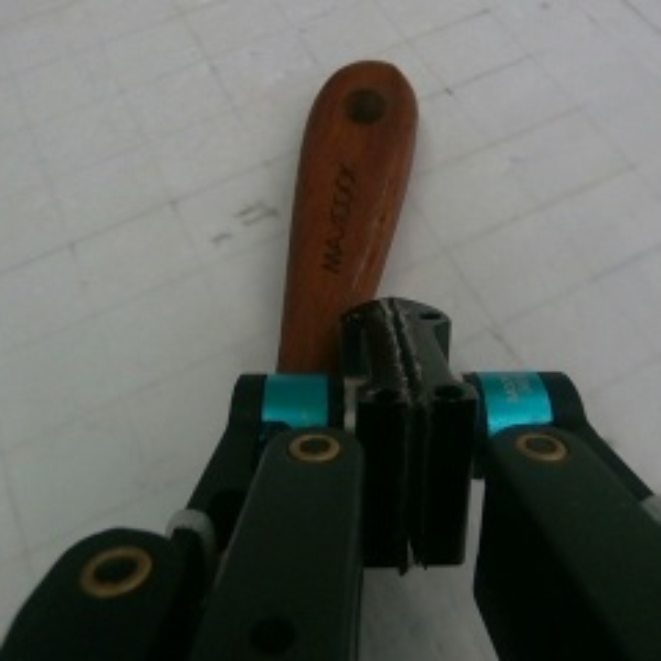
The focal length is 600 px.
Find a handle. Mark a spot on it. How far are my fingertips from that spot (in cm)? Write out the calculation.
Where the fingertips would meet: at (375, 364), depth ≈ 11.2 cm
Handle: at (362, 119), depth ≈ 10.6 cm
Ahead = object depth - fingertip depth = 10.6 - 11.2 = -0.6 cm
Right of the fingertips ≈ -0.3 cm
Down from the fingertips ≈ -4.4 cm
Straight-line distance = sqrt(ahead^2 + right^2 + down^2) = sqrt((-0.6)^2 + (-0.3)^2 + (-4.4)^2) = 4.5 cm
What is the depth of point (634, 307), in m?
0.12
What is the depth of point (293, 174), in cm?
13.6
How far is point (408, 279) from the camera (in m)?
0.12
